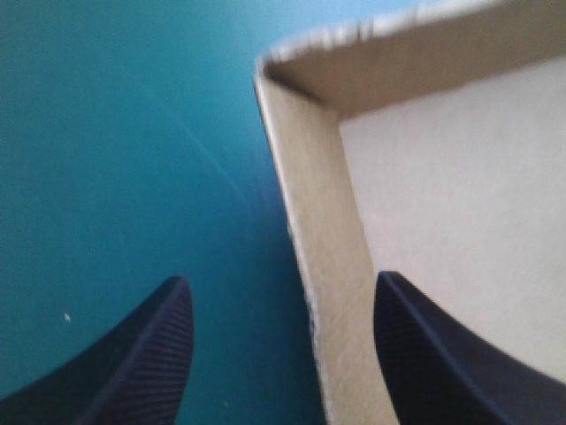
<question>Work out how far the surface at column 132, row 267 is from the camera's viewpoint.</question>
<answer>27.1 centimeters.</answer>
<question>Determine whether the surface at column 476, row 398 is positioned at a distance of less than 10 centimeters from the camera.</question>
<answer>Yes.</answer>
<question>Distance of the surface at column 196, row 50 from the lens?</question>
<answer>26.3 centimeters.</answer>
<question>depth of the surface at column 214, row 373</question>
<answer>26.3 centimeters.</answer>
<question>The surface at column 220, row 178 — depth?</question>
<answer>26.2 centimeters.</answer>
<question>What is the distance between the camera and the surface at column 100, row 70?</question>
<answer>27.3 centimeters.</answer>
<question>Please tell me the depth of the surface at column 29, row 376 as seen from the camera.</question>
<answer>28.0 centimeters.</answer>
